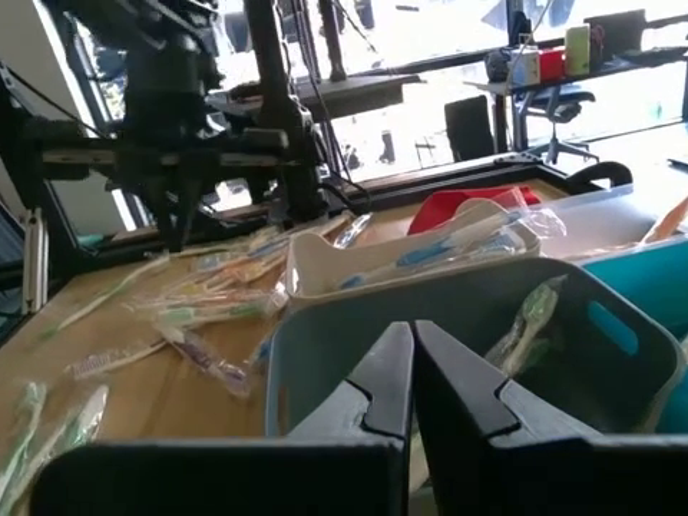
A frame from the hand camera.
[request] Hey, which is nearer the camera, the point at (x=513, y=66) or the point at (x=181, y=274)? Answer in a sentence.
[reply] Of the point at (x=513, y=66) and the point at (x=181, y=274), the camera is closer to the point at (x=181, y=274).
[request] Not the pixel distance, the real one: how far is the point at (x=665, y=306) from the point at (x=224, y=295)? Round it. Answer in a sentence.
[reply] The point at (x=224, y=295) lies at a distance from the point at (x=665, y=306) of about 40 centimetres.
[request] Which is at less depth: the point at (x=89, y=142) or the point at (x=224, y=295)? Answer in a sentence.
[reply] Of the point at (x=89, y=142) and the point at (x=224, y=295), the one in front from the camera's view is the point at (x=89, y=142).
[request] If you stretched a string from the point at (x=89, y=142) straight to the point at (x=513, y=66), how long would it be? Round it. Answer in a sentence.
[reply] The point at (x=513, y=66) lies at a distance from the point at (x=89, y=142) of about 234 centimetres.
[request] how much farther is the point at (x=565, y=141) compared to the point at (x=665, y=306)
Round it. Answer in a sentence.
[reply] Relative to the point at (x=665, y=306), the point at (x=565, y=141) is further back by 324 centimetres.
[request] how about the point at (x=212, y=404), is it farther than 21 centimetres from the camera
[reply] Yes.
